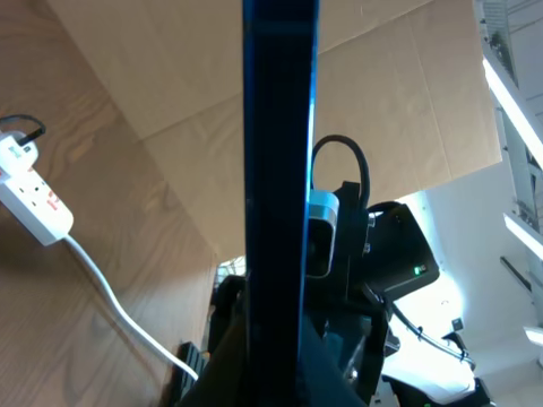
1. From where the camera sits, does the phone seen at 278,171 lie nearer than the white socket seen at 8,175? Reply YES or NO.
YES
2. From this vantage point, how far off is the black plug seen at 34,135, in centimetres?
approximately 46.5 centimetres
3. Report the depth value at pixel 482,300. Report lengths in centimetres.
approximately 428.6 centimetres
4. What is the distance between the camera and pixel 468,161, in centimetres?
approximately 90.1 centimetres
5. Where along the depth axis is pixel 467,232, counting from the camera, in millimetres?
approximately 3893 millimetres
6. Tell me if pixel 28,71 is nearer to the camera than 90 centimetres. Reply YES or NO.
YES
